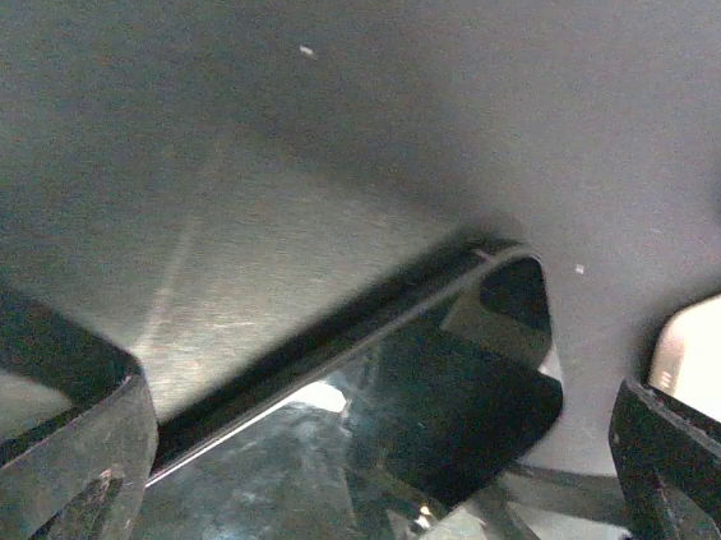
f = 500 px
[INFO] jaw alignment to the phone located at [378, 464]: 0.1cm left / 3.5cm down
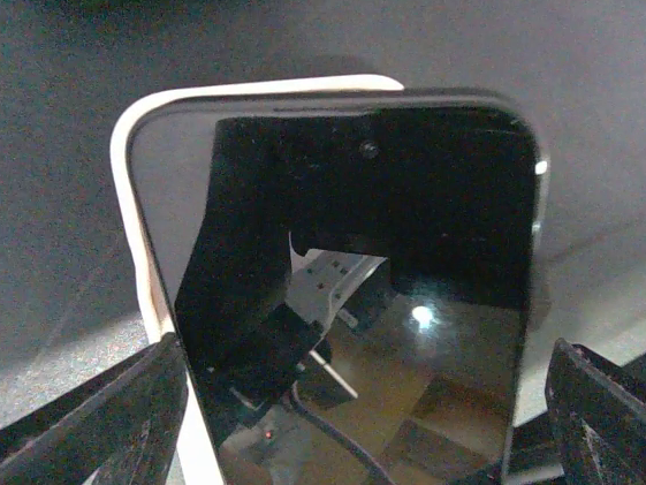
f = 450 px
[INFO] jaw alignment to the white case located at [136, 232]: 5.6cm left / 2.0cm up
